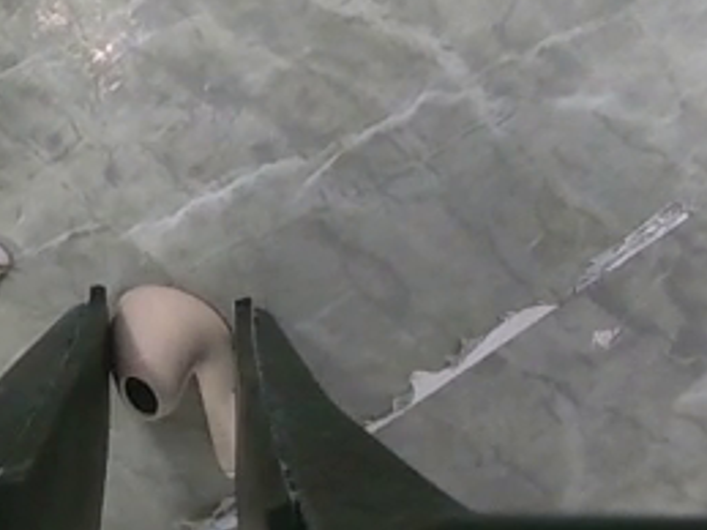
> Quick one: depth of the spot at (555, 427) in millimetres? Leave out the unit.
156
> What depth would a depth sensor at the camera report for the spot at (15, 132) in millimetres? Leave out the unit.
147
> what depth is the spot at (181, 225) at
(in millimetres) Leave out the unit.
150
> what depth is the spot at (58, 326) at
(in millimetres) Leave out the unit.
132
> Depth to the spot at (558, 12), please. (in millimetres) Leave out the unit.
140
